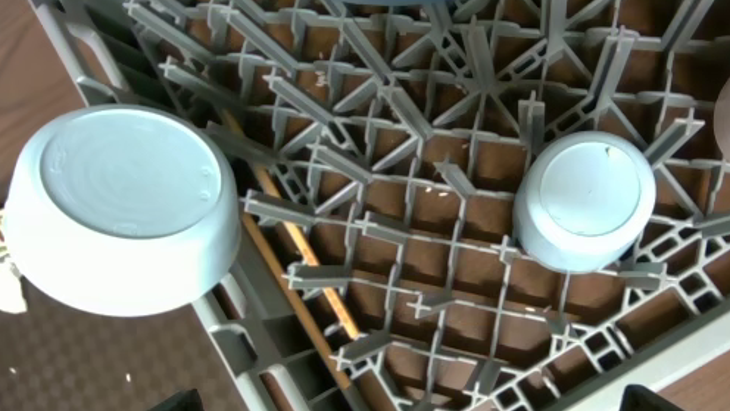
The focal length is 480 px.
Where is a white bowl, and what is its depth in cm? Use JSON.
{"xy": [122, 208], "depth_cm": 23.1}
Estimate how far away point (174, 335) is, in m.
0.388
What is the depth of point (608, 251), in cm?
22.2
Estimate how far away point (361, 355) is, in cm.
28.3
